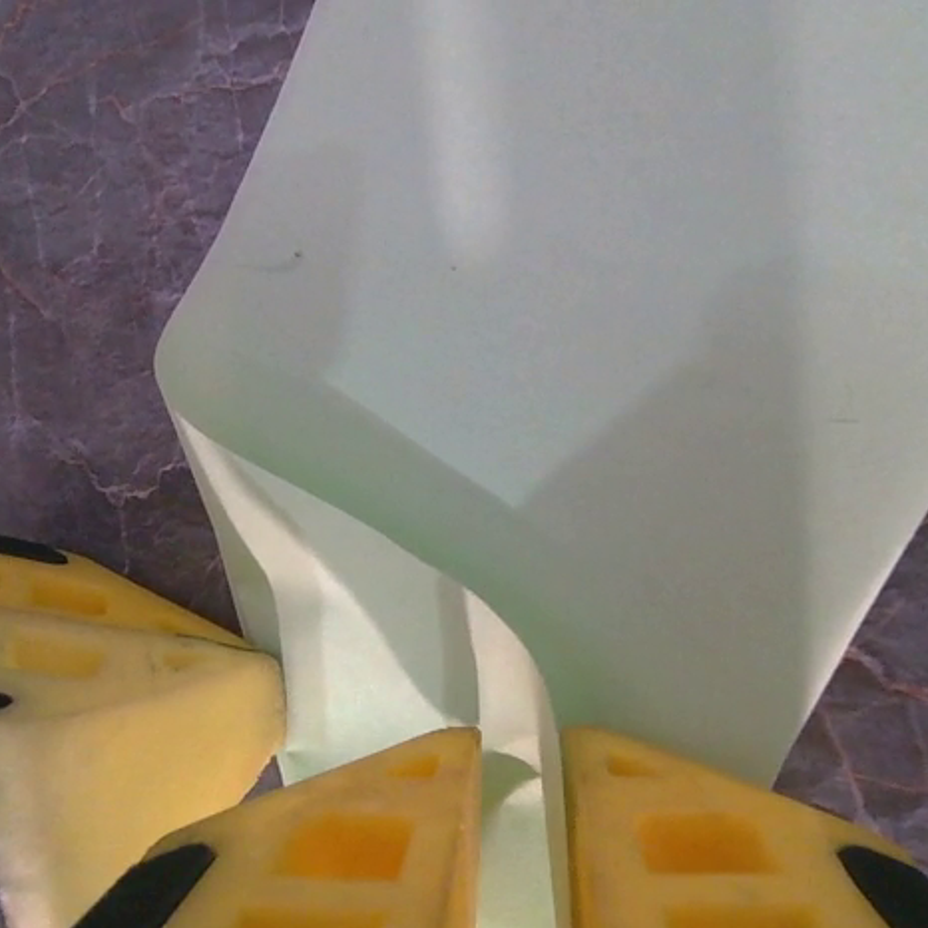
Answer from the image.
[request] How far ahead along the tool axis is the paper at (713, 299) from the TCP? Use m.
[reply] approximately 0.018 m
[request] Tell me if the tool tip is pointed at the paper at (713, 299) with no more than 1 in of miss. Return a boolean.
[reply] false
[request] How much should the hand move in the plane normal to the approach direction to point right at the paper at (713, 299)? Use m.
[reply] 0.021 m right, 0.052 m up
